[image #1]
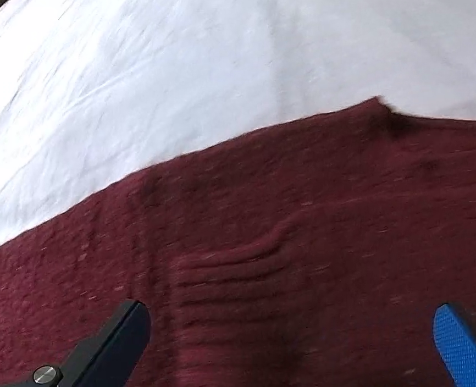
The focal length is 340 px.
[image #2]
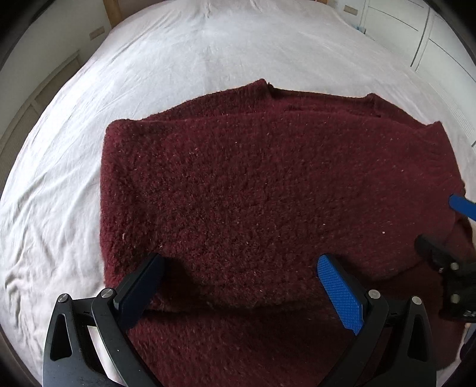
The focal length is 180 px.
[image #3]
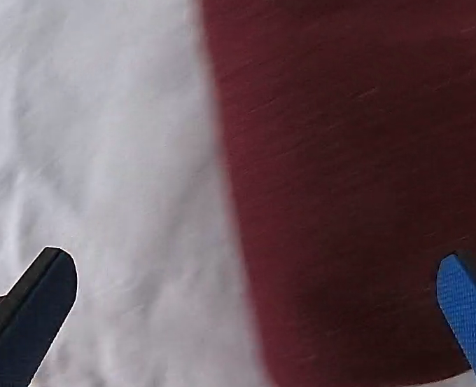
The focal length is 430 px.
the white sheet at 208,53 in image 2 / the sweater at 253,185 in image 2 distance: 22cm.
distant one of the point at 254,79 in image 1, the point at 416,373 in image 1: The point at 254,79 in image 1.
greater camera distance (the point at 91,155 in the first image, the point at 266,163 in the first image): The point at 91,155 in the first image.
